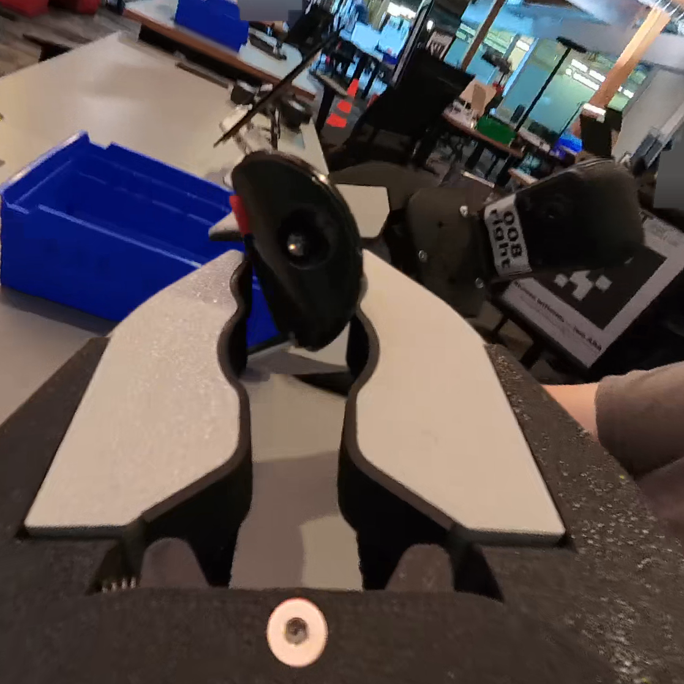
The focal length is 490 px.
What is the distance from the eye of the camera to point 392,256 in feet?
0.865

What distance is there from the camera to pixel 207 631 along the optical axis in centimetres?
5.2

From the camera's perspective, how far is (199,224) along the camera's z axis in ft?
2.019

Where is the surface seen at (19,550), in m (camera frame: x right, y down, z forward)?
(-0.039, 0.025, 0.060)

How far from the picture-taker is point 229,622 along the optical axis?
0.174 feet

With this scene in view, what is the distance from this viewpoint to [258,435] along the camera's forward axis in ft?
1.524

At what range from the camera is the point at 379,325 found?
0.329 feet

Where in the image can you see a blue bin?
[97, 227]

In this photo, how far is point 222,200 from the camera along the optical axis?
609mm

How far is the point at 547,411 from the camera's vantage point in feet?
0.281
